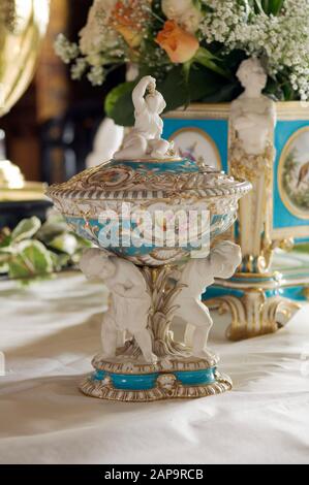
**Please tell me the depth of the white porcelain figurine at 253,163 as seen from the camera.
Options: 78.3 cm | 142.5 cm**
142.5 cm

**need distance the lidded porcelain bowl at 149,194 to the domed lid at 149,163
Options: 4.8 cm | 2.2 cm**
4.8 cm

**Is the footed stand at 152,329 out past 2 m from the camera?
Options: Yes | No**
No

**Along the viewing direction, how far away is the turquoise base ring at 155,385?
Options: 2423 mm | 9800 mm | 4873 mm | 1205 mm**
1205 mm

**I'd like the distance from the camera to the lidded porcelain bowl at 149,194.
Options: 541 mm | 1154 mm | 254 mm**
1154 mm

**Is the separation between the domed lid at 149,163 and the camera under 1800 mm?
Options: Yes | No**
Yes

